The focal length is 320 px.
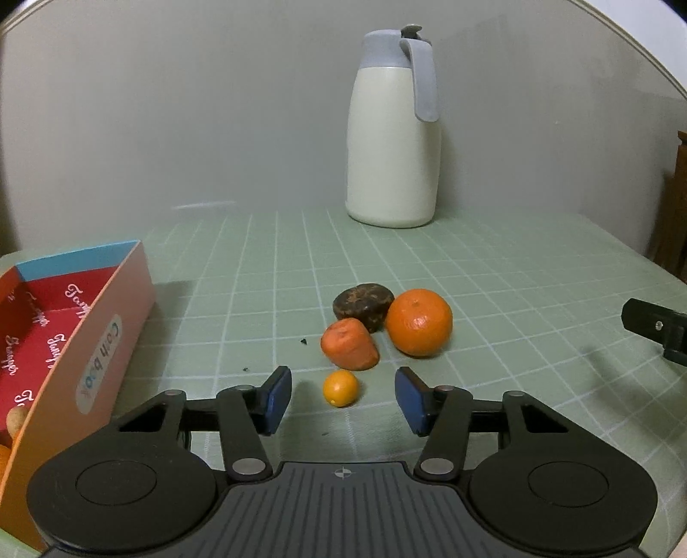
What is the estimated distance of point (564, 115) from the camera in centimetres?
47.3

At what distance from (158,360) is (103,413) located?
6.2 centimetres

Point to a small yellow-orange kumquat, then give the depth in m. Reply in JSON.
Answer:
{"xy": [340, 387], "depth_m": 0.163}

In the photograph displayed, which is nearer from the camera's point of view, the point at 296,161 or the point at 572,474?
the point at 572,474

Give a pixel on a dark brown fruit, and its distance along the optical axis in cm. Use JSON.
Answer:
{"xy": [363, 303], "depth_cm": 21.3}

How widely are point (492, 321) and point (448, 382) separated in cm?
8.5

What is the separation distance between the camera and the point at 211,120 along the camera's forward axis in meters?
0.418

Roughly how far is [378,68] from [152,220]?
432 mm

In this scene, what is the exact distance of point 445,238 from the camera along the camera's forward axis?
391 mm

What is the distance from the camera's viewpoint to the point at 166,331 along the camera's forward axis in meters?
0.220

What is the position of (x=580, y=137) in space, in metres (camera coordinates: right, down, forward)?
(0.524, -0.352, 0.502)

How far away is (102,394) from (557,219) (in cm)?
71.6

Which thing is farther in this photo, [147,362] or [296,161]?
[296,161]

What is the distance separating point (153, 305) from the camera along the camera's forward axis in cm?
25.0

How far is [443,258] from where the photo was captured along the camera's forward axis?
1.119 feet

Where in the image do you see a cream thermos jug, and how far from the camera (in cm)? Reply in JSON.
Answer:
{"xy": [393, 142], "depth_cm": 35.1}

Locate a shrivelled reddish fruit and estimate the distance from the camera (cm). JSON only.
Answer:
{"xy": [350, 344], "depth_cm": 18.8}

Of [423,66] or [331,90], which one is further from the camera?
[331,90]

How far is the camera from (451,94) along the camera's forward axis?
0.445m

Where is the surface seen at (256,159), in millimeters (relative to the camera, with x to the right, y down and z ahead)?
(-138, -217, 463)

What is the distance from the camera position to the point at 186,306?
0.251 meters

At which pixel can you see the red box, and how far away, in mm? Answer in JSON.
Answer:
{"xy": [86, 339], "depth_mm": 130}

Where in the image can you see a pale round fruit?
(16, 421)
